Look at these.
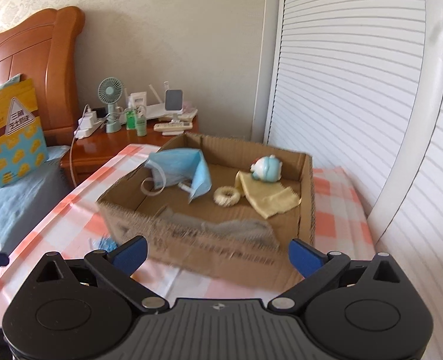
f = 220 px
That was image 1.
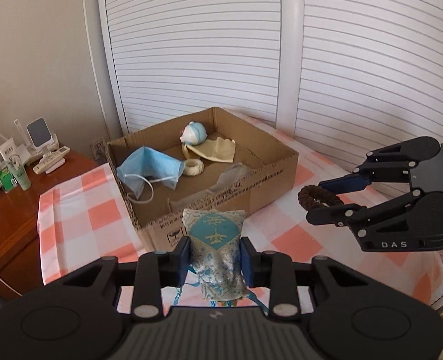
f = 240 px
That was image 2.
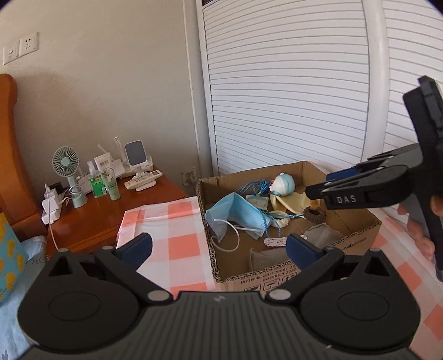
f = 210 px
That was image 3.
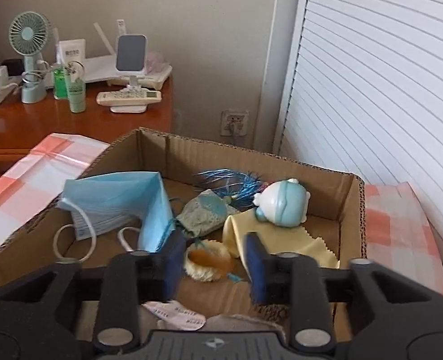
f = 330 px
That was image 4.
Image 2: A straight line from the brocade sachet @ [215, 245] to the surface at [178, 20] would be 69 cm long.
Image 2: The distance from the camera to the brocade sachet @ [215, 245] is 13 cm.
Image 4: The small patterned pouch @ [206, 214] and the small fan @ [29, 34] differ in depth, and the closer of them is the small patterned pouch.
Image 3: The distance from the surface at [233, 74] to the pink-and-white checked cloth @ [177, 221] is 62 cm.
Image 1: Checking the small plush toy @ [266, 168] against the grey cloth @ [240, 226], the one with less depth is the grey cloth.
